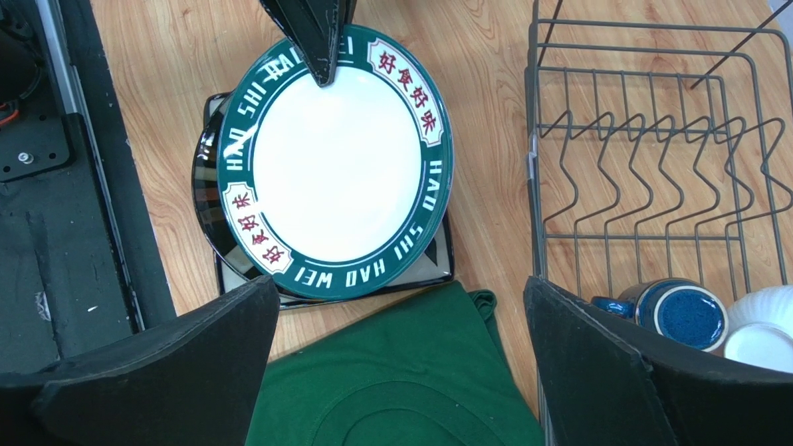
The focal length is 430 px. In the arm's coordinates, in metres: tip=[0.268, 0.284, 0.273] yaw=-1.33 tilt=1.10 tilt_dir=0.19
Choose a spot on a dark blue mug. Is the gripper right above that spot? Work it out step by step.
Dark blue mug: at (682, 311)
Spot straight below the gripper: (378, 314)
Error right in the picture: about 0.222 m
Error up in the picture: about -0.001 m
Picture right, in the arm's axes = (cos(yaw), sin(yaw)) = (cos(-1.33), sin(-1.33)) = (0.238, -0.971)
Picture up, in the arm's axes = (-sin(yaw), cos(yaw)) = (0.971, 0.238)
Move = error right * picture right + error up * picture up = 0.222 * (0.238, -0.971) + (-0.001) * (0.971, 0.238) = (0.052, -0.216) m
New position = tip + move = (0.268, 0.284) + (0.052, -0.216) = (0.320, 0.068) m
Length of the move = sqrt(0.052^2 + (-0.216)^2) = 0.222 m
Lined up (within 0.02 m)? 0.222 >= 0.02, so no
